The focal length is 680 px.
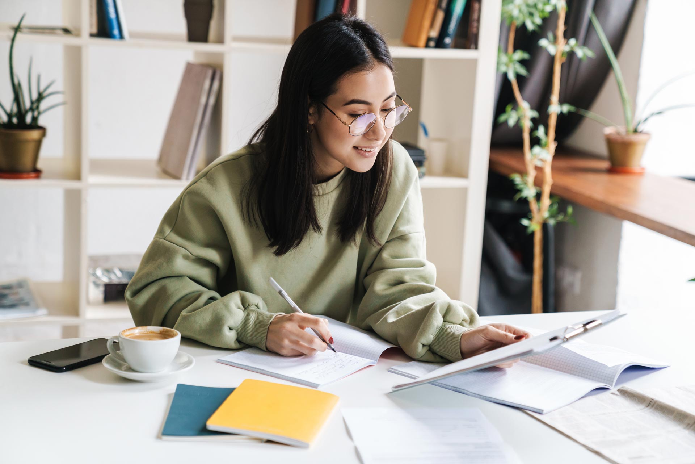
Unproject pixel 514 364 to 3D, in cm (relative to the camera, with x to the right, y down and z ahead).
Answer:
(28, 22, 115)

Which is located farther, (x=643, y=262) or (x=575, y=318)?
(x=643, y=262)

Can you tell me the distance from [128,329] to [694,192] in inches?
88.4

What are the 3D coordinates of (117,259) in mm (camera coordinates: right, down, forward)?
(-933, 113, 2779)

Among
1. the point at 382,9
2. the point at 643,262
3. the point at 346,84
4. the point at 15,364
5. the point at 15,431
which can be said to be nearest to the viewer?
the point at 15,431

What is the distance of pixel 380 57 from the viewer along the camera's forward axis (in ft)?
4.38

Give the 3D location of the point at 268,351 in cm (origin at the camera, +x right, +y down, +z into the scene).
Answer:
(-13, 20, 117)

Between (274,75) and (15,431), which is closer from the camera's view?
(15,431)

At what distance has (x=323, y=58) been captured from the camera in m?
1.30

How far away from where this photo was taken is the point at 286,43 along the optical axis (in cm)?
229

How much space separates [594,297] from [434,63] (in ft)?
4.66

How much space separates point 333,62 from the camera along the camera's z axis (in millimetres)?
1301

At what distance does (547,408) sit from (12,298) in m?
1.91

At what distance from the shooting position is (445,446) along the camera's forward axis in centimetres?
87

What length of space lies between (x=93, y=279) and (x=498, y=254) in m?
1.71

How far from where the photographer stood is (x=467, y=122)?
2428 millimetres

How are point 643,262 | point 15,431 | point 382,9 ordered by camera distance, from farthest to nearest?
1. point 643,262
2. point 382,9
3. point 15,431

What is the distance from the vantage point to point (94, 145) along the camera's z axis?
9.86 feet

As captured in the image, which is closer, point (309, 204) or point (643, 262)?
point (309, 204)

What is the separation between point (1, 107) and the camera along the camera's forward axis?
207 centimetres

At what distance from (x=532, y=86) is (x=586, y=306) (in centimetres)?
108

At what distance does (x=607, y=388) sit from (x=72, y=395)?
80cm

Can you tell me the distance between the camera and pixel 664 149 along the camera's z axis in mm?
3117
